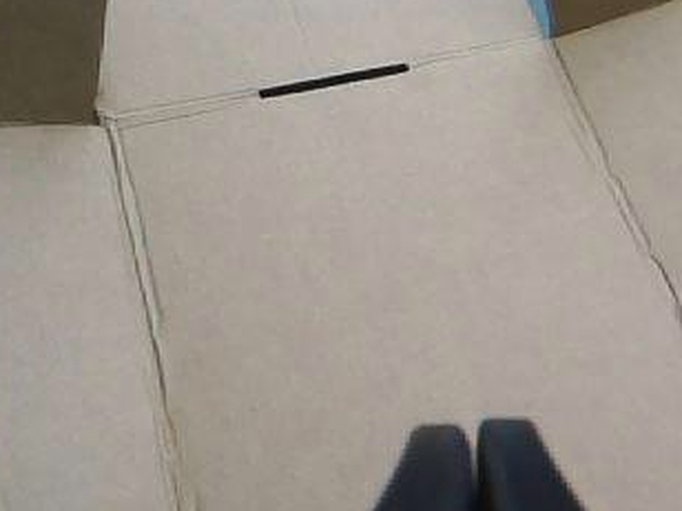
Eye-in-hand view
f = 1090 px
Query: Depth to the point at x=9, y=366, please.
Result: 37 cm
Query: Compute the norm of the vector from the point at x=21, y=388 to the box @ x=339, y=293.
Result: 10 cm
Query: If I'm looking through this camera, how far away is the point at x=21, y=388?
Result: 36 cm
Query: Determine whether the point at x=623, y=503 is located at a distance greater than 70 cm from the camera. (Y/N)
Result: N
